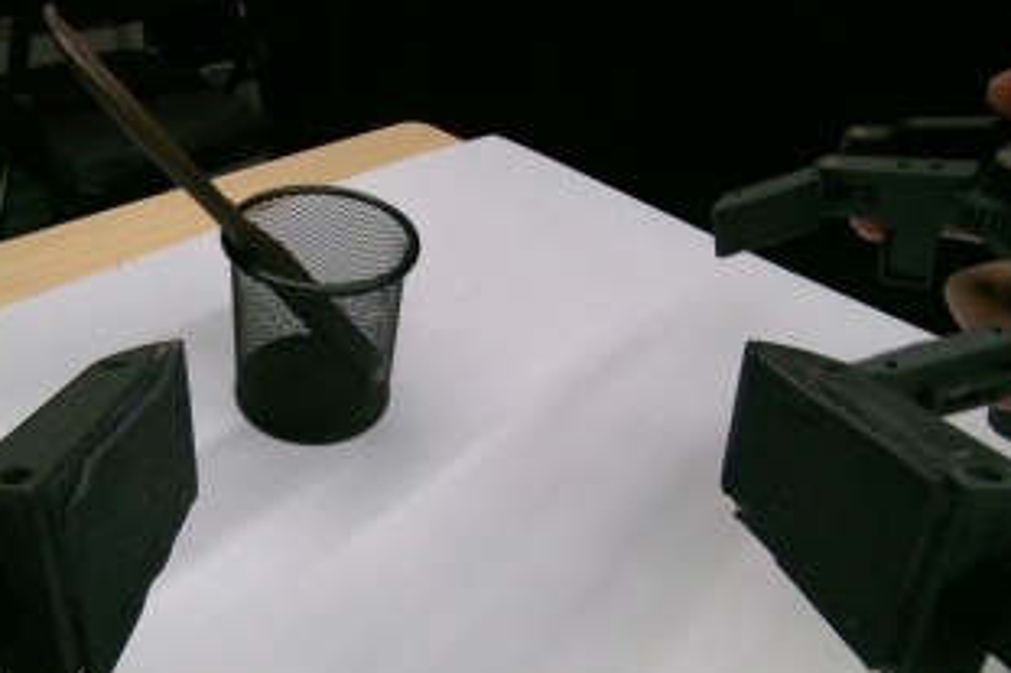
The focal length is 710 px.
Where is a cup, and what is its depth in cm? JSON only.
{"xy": [316, 307], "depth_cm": 30.1}
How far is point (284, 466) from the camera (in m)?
0.346
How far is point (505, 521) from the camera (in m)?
0.339
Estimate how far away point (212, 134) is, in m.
1.124
